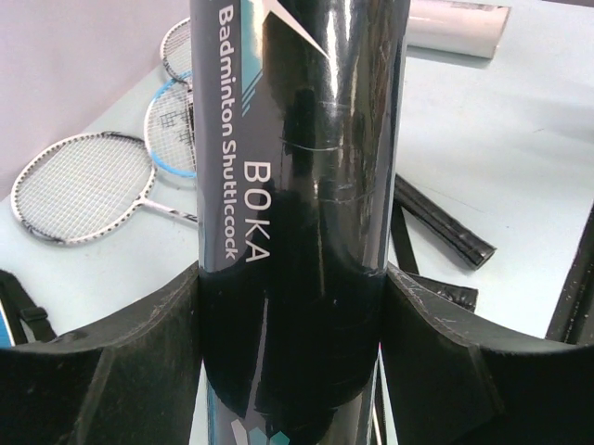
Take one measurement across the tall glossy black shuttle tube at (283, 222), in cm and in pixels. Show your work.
Real size ≈ 5.5 cm
Edges: (203, 222), (387, 222)
Apparent size = 387 - 203 = 184 px
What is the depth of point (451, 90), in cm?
50.8
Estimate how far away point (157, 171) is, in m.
0.51
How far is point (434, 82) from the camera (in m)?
0.52
